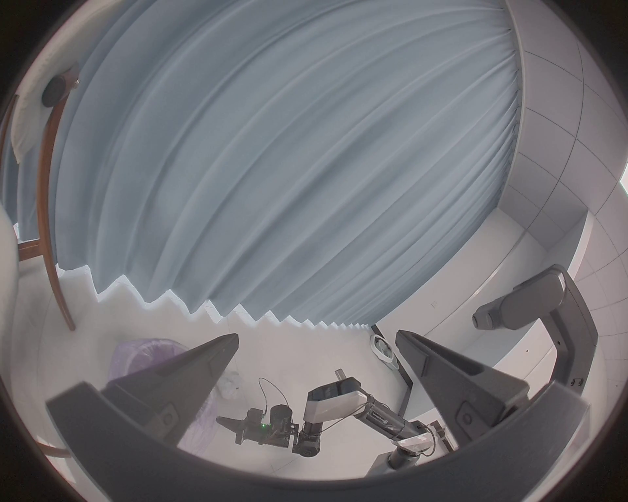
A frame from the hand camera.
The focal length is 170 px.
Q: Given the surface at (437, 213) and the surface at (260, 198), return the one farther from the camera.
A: The surface at (437, 213), it's more distant.
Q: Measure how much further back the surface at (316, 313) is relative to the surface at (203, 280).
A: It's 685 mm farther away.
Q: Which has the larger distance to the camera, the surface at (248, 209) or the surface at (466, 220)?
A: It would be the surface at (466, 220).
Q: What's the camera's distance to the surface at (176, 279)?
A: Depth: 553 mm.
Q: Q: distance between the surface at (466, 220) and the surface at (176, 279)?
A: It's about 2279 mm.
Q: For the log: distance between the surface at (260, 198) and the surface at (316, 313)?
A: Looks like 997 mm.
